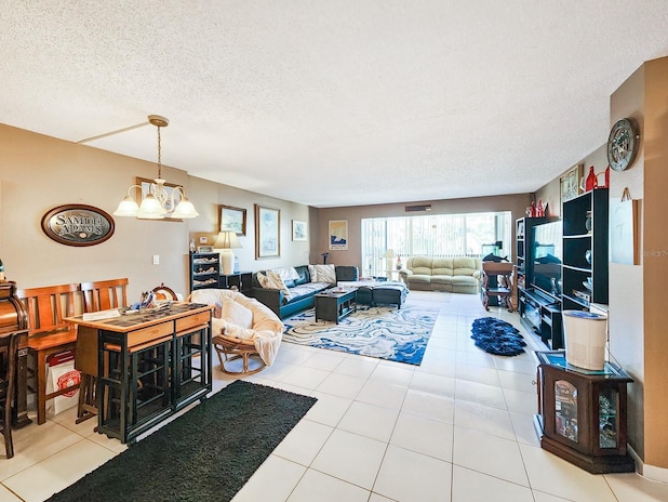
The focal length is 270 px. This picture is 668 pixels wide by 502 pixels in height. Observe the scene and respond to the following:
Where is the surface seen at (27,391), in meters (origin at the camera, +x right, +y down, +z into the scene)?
(-2.58, 1.18, 2.30)

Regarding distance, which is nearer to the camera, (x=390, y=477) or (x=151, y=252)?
(x=390, y=477)

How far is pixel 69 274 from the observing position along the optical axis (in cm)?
291

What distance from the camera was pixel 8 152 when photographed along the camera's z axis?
2.51 meters

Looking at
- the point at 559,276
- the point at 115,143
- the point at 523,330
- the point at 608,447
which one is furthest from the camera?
the point at 523,330

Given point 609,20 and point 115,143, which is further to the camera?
point 115,143

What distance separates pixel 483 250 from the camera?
26.4ft

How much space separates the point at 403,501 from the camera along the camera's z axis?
58.6 inches

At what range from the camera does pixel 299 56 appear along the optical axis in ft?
5.44

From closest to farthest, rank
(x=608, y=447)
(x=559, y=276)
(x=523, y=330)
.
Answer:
(x=608, y=447) < (x=559, y=276) < (x=523, y=330)

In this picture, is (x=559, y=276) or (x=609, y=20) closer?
(x=609, y=20)

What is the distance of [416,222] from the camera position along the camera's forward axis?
9.00 m

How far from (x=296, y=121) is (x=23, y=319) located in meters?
2.79

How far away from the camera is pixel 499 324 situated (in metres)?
4.51

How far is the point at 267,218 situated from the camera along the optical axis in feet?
20.7

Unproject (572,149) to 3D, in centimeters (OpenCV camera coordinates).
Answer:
(295, -125, 340)

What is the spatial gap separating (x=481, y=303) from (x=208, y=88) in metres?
6.53

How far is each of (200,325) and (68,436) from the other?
114 centimetres

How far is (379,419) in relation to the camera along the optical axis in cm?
219

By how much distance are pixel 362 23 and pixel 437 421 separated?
270cm

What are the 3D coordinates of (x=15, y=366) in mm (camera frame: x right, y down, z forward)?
(-2334, 846, 2005)

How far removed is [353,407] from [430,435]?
0.64m

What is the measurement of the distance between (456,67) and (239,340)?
10.0 ft
